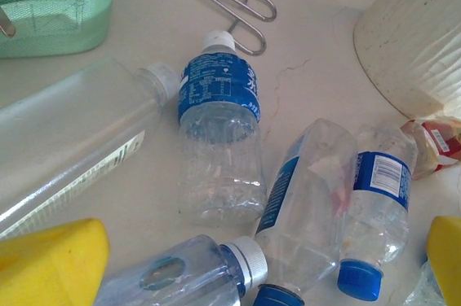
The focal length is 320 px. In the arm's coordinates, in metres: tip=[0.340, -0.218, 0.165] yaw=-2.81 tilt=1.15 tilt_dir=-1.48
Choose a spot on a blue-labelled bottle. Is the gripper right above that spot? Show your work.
Blue-labelled bottle: pixel (201, 274)
Going straight down, the gripper lands at: (179, 285)
Gap right in the image ≈ 0.011 m
Gap up in the image ≈ 0.006 m
Image right, in the arm's axes = (cos(yaw), sin(yaw)) = (cos(-2.81), sin(-2.81)) = (-0.946, -0.326)
Image up, in the arm's axes = (-sin(yaw), cos(yaw)) = (0.326, -0.946)
Move = gap right × image right + gap up × image up = 0.011 × (-0.946, -0.326) + 0.006 × (0.326, -0.946) = (-0.008, -0.009) m
Goal = tip + move = (0.340, -0.218) + (-0.008, -0.009) = (0.332, -0.227) m
Distance to move = √((-0.008)² + (-0.009)²) = 0.012 m
Lined up (within 0.02 m)? 0.012 < 0.02, so yes
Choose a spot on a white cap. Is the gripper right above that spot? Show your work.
White cap: pixel (247, 251)
Going straight down, the gripper lands at: (179, 285)
Gap right in the image ≈ 0.040 m
Gap up in the image ≈ 0.022 m
Image right, in the arm's axes = (cos(yaw), sin(yaw)) = (cos(-2.81), sin(-2.81)) = (-0.946, -0.326)
Image up, in the arm's axes = (-sin(yaw), cos(yaw)) = (0.326, -0.946)
Move = gap right × image right + gap up × image up = 0.040 × (-0.946, -0.326) + 0.022 × (0.326, -0.946) = (-0.031, -0.034) m
Goal = tip + move = (0.340, -0.218) + (-0.031, -0.034) = (0.309, -0.252) m
Distance to move = √((-0.031)² + (-0.034)²) = 0.046 m
Lined up (within 0.02 m)? 0.046 ≥ 0.02, so no
